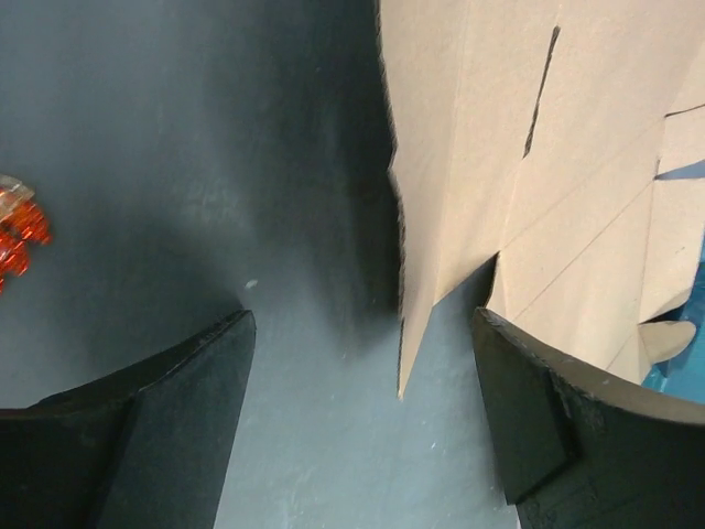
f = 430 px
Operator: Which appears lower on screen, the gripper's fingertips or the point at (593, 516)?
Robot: The point at (593, 516)
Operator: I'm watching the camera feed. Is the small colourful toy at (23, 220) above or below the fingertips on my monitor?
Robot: Above
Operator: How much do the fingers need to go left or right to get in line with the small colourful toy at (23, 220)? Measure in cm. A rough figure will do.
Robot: Left: 8 cm
